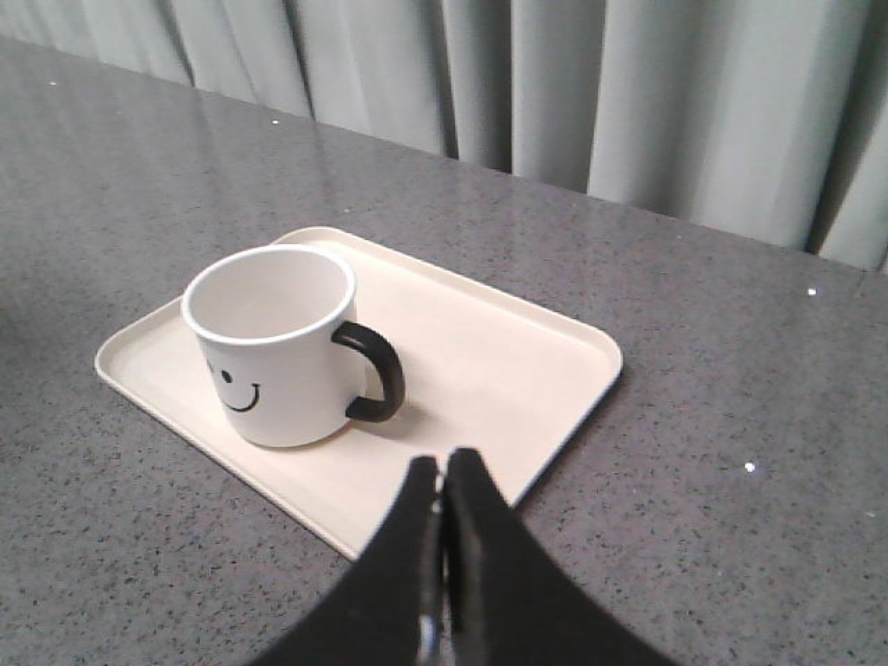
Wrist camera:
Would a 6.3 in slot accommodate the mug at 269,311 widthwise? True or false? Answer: true
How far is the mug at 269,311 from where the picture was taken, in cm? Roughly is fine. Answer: Roughly 43 cm.
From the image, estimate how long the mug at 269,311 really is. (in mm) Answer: Approximately 120 mm.
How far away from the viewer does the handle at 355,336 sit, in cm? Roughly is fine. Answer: Close to 36 cm.
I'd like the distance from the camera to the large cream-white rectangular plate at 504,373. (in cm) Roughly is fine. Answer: I'd say 44 cm.
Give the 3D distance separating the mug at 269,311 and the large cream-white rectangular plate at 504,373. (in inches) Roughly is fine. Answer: It comes to 6 in.
